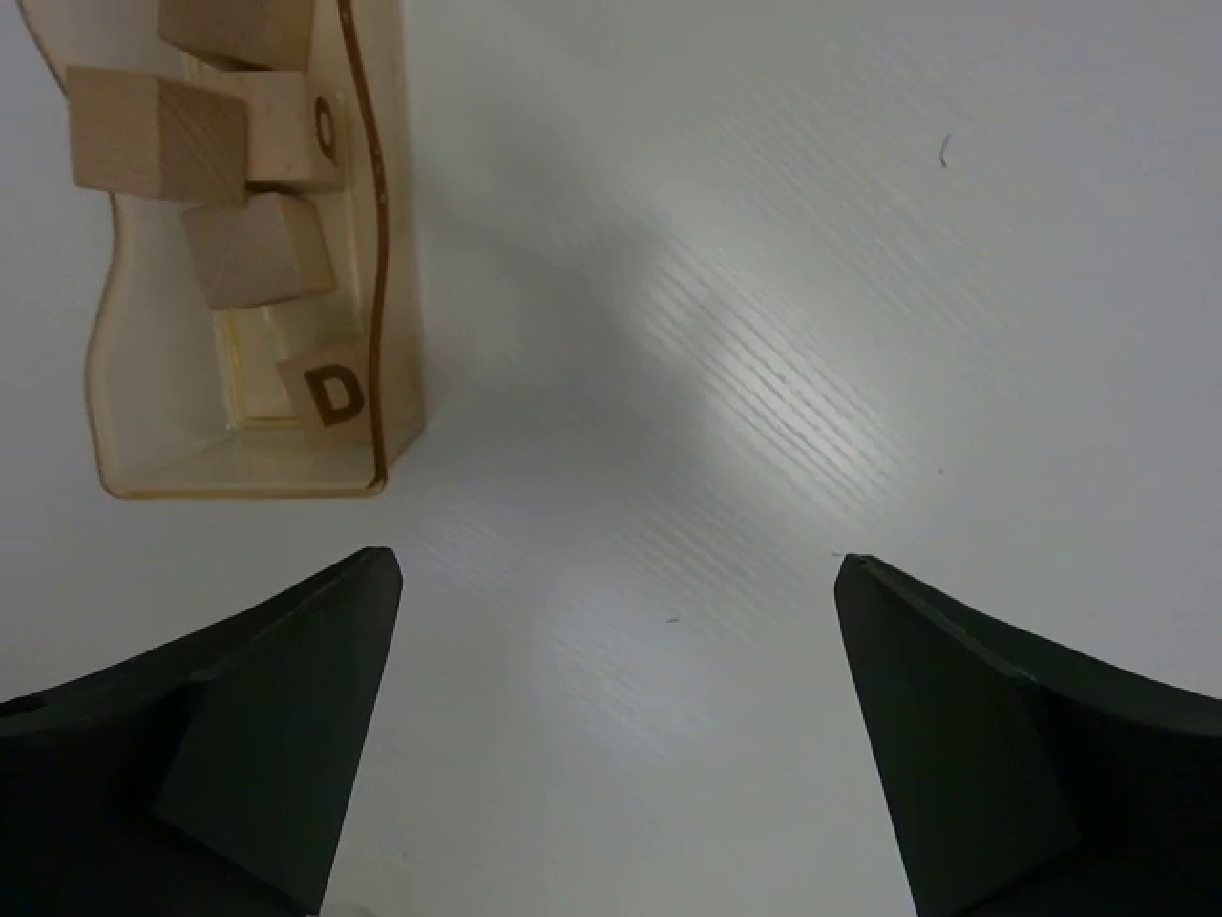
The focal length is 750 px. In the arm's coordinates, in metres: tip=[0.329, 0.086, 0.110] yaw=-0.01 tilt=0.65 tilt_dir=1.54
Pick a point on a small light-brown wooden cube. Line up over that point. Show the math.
Small light-brown wooden cube: at (226, 33)
Where the gripper would land: (610, 456)
Offset right in the picture ≈ -0.107 m
Offset up in the picture ≈ 0.129 m
Picture right, in the arm's axes = (cos(yaw), sin(yaw)) = (cos(-0.01), sin(-0.01)) = (1.000, -0.010)
Picture up, in the arm's axes = (-sin(yaw), cos(yaw)) = (0.010, 1.000)
Move = offset right · picture right + offset up · picture up = -0.107 · (1.000, -0.010) + 0.129 · (0.010, 1.000) = (-0.106, 0.130) m
New position = tip + move = (0.329, 0.086) + (-0.106, 0.130) = (0.223, 0.216) m
Distance to move = √((-0.106)² + 0.130²) = 0.168 m
Lined up before moving (within 0.02 m)? 0.168 ≥ 0.02, so no
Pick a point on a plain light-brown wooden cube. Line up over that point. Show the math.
Plain light-brown wooden cube: at (149, 134)
Where the gripper would land: (610, 456)
Offset right in the picture ≈ -0.115 m
Offset up in the picture ≈ 0.096 m
Picture right, in the arm's axes = (cos(yaw), sin(yaw)) = (cos(-0.01), sin(-0.01)) = (1.000, -0.010)
Picture up, in the arm's axes = (-sin(yaw), cos(yaw)) = (0.010, 1.000)
Move = offset right · picture right + offset up · picture up = -0.115 · (1.000, -0.010) + 0.096 · (0.010, 1.000) = (-0.114, 0.097) m
New position = tip + move = (0.329, 0.086) + (-0.114, 0.097) = (0.215, 0.183) m
Distance to move = √((-0.114)² + 0.097²) = 0.150 m
Lined up before moving (within 0.02 m)? 0.150 ≥ 0.02, so no
